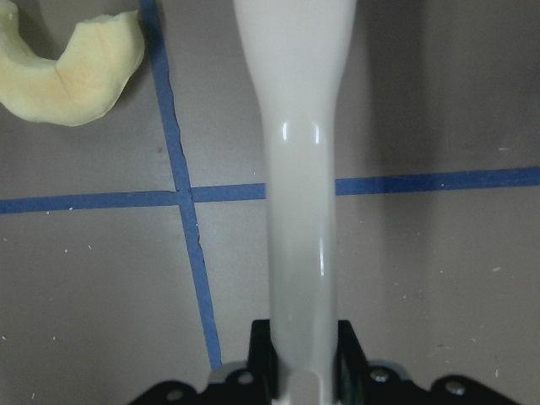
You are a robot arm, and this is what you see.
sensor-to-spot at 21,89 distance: 8.0 inches
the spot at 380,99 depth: 7.9 inches
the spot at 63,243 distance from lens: 10.5 inches
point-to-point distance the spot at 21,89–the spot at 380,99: 7.3 inches
